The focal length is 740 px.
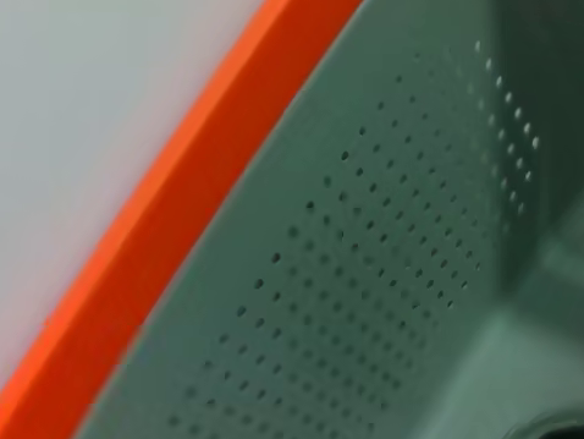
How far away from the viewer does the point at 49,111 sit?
187 mm

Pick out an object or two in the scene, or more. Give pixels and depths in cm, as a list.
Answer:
- orange-red clip [175, 217]: 20.9 cm

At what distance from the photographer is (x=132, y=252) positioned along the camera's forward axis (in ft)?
0.668

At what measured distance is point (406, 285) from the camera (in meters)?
0.289

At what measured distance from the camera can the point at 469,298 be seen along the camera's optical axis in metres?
0.320

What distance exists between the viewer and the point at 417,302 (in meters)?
0.300

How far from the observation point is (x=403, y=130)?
256mm

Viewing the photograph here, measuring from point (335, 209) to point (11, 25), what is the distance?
0.382ft

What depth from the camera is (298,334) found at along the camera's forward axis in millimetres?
258

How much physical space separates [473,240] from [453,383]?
2.73 inches

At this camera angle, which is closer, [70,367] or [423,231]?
[70,367]

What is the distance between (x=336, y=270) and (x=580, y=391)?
0.122m

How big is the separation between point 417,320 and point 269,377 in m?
0.076

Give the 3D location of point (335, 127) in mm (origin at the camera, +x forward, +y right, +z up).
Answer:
(235, 14, 29)

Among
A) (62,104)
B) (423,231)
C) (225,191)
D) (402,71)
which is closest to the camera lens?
(62,104)

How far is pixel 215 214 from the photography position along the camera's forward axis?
21.7cm

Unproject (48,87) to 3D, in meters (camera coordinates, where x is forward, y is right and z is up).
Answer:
(0.185, -0.061, 0.033)

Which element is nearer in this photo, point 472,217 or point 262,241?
point 262,241
